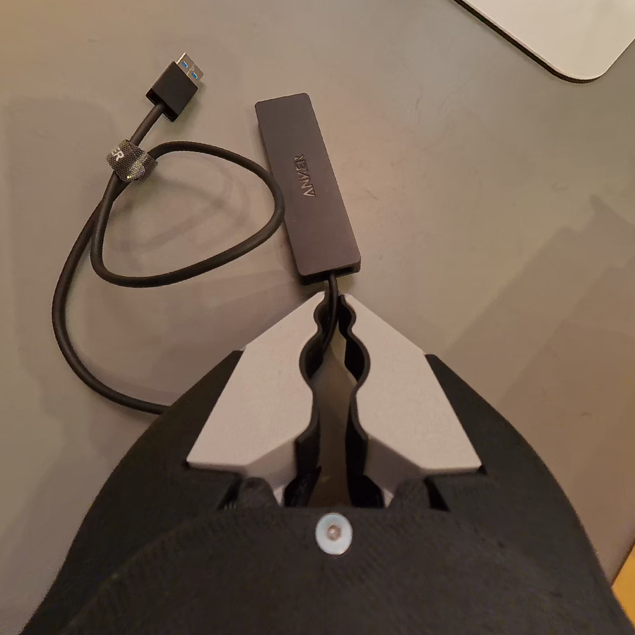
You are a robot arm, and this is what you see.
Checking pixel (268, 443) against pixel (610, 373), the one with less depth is pixel (268, 443).
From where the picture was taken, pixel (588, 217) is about 7.1 in away.
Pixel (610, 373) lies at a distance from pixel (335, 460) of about 6.0 in.
